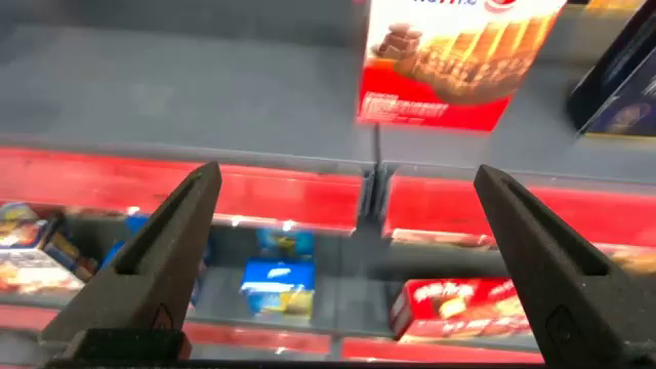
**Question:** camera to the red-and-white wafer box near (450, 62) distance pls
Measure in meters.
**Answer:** 0.198 meters

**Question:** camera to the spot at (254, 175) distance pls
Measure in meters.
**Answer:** 0.214 meters

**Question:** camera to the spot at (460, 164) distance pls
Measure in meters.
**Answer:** 0.218 meters

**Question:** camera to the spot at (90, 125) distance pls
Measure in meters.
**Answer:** 0.231 meters

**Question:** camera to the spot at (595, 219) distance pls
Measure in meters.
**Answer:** 0.218 meters

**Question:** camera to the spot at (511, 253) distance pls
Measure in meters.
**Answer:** 0.100 meters

